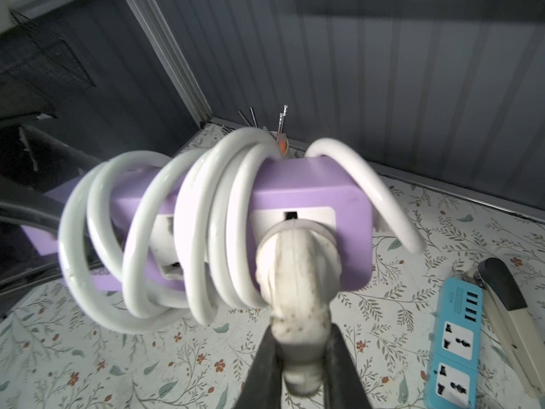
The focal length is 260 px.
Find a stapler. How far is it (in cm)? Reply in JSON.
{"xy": [504, 304], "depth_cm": 32.7}
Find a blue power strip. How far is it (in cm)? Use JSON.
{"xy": [451, 385], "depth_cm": 30.8}
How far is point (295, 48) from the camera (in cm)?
49.9
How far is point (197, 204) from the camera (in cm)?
8.7
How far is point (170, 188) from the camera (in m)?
0.098
